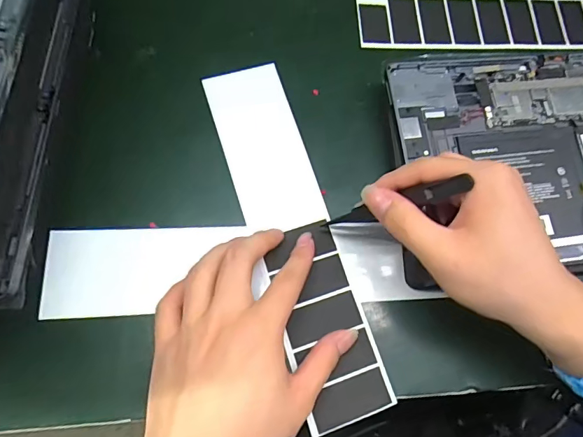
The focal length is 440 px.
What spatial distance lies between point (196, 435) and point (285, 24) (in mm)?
303

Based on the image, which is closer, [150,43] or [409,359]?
[409,359]

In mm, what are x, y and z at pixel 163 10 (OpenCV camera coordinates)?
(-99, -166, 373)

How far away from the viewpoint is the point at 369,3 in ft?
1.226

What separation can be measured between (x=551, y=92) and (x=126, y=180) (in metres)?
0.322

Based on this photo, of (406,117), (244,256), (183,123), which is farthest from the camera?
(183,123)

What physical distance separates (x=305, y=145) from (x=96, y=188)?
148 millimetres

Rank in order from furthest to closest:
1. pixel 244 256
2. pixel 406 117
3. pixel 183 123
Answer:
pixel 183 123 → pixel 406 117 → pixel 244 256

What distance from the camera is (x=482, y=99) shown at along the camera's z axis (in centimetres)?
31.5

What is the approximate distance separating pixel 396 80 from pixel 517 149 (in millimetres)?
102

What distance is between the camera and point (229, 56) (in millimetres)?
360

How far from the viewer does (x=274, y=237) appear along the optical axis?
0.967 feet

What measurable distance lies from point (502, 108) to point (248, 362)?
25.2cm

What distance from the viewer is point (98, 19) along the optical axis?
0.375m

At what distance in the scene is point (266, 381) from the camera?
234 mm

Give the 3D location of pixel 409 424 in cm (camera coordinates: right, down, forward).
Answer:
(11.1, 19.4, 40.1)

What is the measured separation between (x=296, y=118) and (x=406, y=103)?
3.30 inches

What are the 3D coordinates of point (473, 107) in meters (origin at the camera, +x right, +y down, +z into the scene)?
(0.136, -0.083, 0.314)

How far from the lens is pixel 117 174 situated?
0.336 metres

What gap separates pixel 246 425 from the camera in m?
0.223

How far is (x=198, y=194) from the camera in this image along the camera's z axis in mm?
328

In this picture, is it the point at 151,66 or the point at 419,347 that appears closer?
the point at 419,347
